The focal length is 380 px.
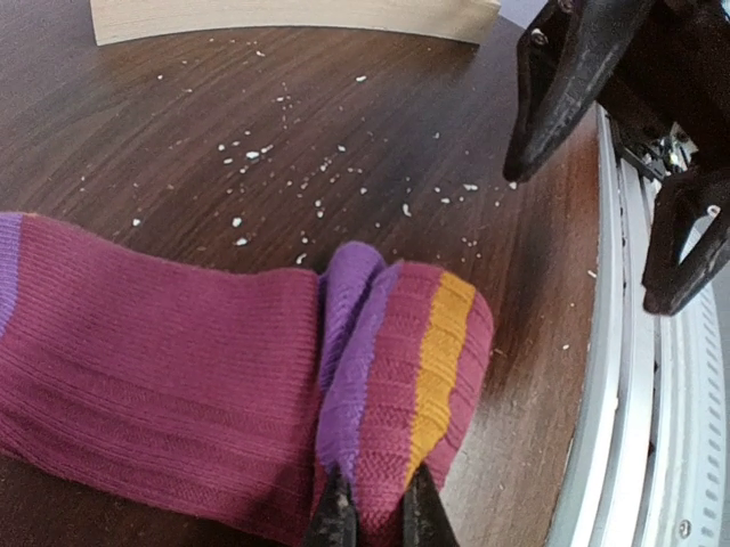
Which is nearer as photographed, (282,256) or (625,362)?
(282,256)

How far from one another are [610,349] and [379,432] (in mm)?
148

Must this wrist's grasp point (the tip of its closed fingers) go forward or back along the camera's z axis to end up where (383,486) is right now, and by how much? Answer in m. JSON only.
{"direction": "back", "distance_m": 0.019}

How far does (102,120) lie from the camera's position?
149mm

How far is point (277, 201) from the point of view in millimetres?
155

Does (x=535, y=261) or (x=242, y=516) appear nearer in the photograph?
(x=242, y=516)

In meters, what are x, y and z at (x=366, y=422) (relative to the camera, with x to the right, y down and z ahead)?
(-0.002, 0.031, 0.084)

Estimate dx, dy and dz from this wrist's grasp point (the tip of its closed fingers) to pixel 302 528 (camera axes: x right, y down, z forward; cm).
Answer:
(-2.1, 1.6, -0.1)

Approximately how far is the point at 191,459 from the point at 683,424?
237 millimetres

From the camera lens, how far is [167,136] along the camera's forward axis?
0.511 feet

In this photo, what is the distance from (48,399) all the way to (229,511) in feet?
0.22

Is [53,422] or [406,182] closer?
[53,422]

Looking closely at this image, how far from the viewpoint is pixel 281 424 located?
0.10 meters

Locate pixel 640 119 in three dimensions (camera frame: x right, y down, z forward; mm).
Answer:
(108, -67, 121)

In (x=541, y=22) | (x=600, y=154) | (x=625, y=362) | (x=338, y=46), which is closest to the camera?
(x=541, y=22)

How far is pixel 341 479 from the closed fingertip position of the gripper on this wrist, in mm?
21

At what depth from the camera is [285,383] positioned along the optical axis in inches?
4.30

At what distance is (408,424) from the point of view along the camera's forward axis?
0.08 meters

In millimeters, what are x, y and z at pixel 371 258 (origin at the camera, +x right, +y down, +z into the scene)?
(-1, -9, 124)

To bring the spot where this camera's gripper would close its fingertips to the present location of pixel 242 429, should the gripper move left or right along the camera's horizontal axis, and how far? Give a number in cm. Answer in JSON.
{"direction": "left", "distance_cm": 3.9}

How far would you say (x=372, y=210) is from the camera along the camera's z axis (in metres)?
0.17

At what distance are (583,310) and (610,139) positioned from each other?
23.6 centimetres

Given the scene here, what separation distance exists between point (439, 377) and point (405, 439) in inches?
0.72

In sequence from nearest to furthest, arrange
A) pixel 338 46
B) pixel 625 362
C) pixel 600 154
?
pixel 625 362 < pixel 338 46 < pixel 600 154

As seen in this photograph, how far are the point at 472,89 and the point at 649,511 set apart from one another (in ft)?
0.96

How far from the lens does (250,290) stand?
0.12m

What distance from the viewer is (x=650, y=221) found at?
25.5 cm
